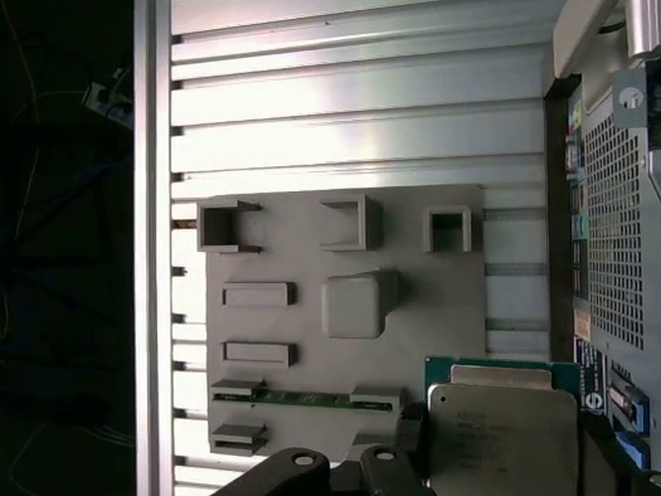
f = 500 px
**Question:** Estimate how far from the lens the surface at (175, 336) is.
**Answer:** From where the picture was taken, the surface at (175, 336) is about 422 mm away.

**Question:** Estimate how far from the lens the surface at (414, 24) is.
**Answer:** From where the picture was taken, the surface at (414, 24) is about 374 mm away.

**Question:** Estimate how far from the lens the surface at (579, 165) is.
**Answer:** From where the picture was taken, the surface at (579, 165) is about 303 mm away.

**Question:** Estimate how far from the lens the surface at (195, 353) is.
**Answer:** From where the picture was taken, the surface at (195, 353) is about 418 mm away.

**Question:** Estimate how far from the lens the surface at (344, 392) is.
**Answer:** From where the picture was taken, the surface at (344, 392) is about 379 mm away.

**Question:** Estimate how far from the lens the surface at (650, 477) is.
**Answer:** From where the picture was taken, the surface at (650, 477) is about 115 mm away.

